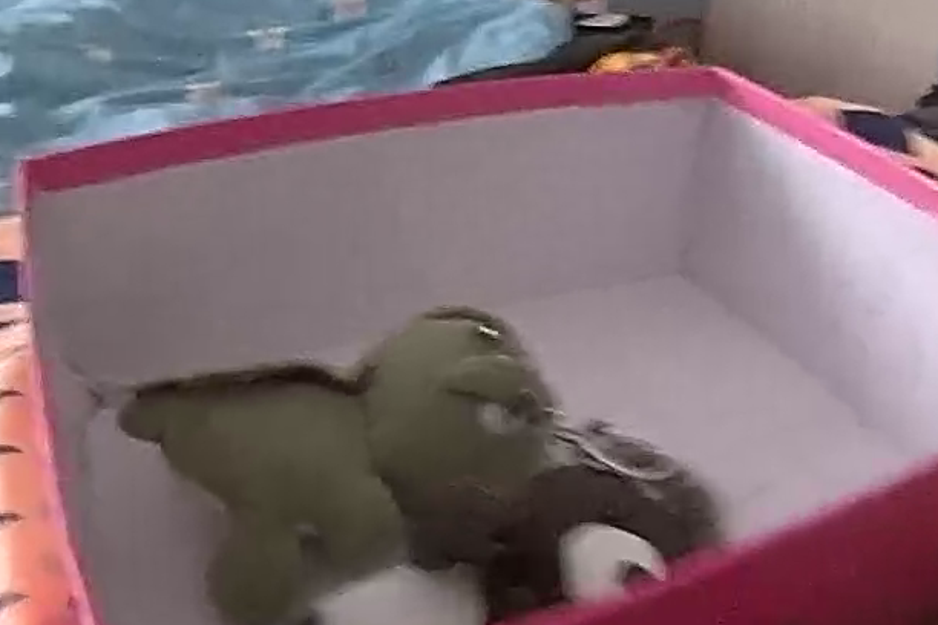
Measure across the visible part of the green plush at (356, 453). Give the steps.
Physical size ~ 9.9 cm
Opposite edges: (224, 505), (543, 381)
Size in the image = sqrt((543 - 224)**2 + (505 - 381)**2) = 342 px
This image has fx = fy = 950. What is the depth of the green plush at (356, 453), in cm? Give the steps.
Depth = focal length * physical size / size in the image = 950 * 9.9 / 342 = 27.5 cm
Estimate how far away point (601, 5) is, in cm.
218.3
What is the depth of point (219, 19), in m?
1.37
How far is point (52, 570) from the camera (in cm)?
26.1
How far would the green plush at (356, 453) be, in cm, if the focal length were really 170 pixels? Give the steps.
Depth = focal length * physical size / size in the image = 170 * 9.9 / 342 = 4.9 cm
